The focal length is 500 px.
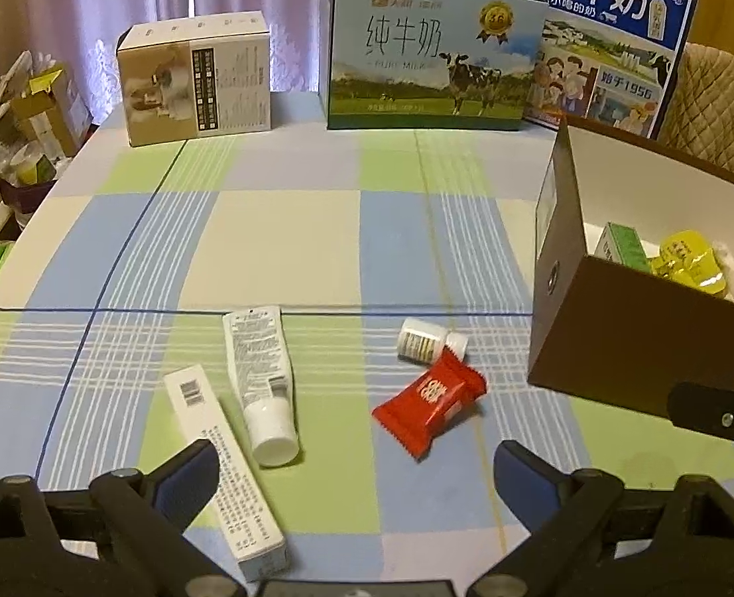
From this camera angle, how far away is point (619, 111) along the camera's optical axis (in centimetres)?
61.4

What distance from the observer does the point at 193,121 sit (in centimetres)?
55.9

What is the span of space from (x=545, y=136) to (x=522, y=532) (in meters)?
0.58

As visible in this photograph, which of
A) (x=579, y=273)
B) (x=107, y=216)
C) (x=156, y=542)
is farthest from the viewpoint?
(x=107, y=216)

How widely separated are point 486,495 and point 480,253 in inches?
9.44

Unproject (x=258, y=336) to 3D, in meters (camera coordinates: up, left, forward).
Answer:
(-0.027, 0.079, 0.352)

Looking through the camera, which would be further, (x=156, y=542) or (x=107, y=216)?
(x=107, y=216)

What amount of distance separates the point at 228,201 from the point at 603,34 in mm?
540

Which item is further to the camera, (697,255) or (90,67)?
(90,67)

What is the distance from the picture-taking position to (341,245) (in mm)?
444

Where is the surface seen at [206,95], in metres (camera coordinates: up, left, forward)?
(0.246, 0.191, 0.541)

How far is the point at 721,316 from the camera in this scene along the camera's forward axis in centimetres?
25.2

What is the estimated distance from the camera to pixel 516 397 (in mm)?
336

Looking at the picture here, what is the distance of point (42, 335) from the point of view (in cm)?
33.9

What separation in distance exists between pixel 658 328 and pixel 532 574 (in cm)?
26.9

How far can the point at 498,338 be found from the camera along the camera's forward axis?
0.38 m

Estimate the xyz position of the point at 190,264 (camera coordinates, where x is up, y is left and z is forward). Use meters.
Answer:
(0.031, 0.153, 0.412)

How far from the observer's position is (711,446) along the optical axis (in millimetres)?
307

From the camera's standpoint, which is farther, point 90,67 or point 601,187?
point 90,67

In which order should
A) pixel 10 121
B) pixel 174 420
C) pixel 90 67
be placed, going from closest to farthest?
pixel 174 420, pixel 10 121, pixel 90 67

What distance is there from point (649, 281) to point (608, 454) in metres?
0.13

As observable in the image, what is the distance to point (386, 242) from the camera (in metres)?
0.45

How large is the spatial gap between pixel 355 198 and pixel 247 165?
136mm
